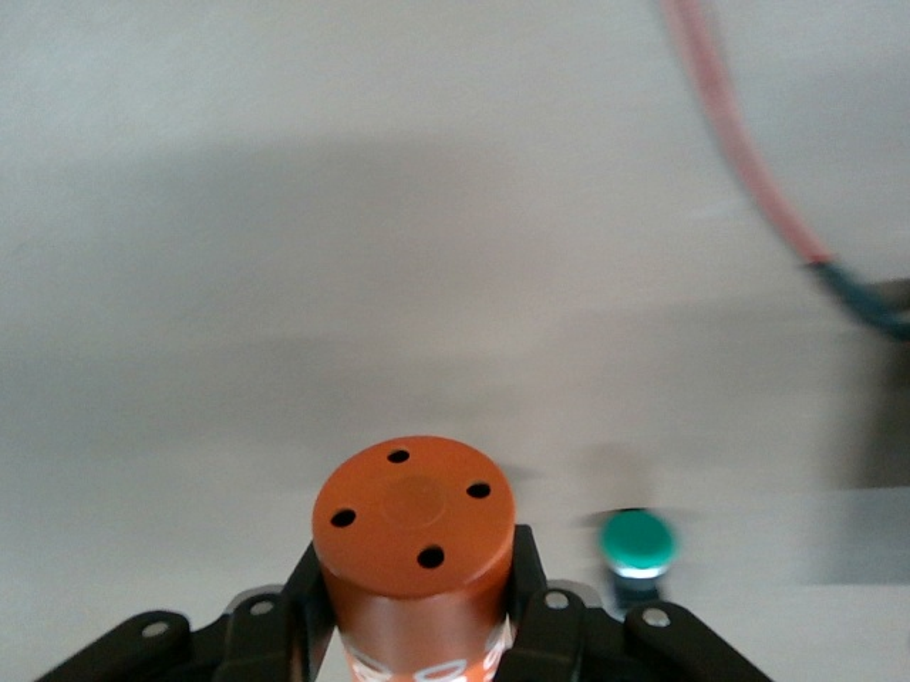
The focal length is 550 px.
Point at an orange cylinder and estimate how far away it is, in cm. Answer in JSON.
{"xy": [414, 546], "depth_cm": 11.7}
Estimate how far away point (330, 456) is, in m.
0.30
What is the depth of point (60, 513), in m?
0.33
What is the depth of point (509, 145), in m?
0.23
